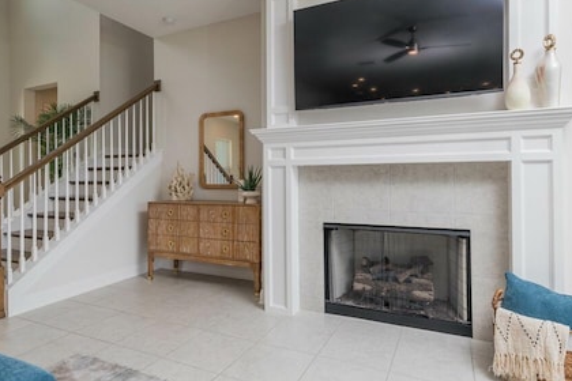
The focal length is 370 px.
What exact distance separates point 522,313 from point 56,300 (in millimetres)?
3586

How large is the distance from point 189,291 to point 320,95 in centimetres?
227

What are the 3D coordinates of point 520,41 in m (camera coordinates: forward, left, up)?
(2.35, -1.47, 0.94)

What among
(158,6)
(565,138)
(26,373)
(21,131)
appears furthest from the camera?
(21,131)

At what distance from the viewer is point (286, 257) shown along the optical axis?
3.04 meters

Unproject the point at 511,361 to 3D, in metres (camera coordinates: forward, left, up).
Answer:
(2.02, -1.16, -0.88)

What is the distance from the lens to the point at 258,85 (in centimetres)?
406

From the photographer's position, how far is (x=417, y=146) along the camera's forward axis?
2.55m

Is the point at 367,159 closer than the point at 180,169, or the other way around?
the point at 367,159

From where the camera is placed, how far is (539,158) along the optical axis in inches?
89.0

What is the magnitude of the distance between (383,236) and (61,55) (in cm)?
555

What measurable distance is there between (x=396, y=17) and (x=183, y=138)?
9.45 feet

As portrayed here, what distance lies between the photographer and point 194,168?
14.6 feet

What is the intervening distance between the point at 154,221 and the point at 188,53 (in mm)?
2063

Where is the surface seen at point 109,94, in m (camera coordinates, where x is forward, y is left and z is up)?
(5.15, 2.51, 1.37)

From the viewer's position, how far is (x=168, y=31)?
4437 mm

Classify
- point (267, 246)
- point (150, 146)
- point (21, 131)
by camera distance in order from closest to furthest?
point (267, 246), point (150, 146), point (21, 131)

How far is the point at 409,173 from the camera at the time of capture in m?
2.74

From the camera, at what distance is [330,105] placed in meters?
2.83

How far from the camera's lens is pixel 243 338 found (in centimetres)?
261

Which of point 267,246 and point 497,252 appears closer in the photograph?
point 497,252

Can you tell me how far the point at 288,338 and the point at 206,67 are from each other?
3.17m

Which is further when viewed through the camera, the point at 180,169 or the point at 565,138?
the point at 180,169
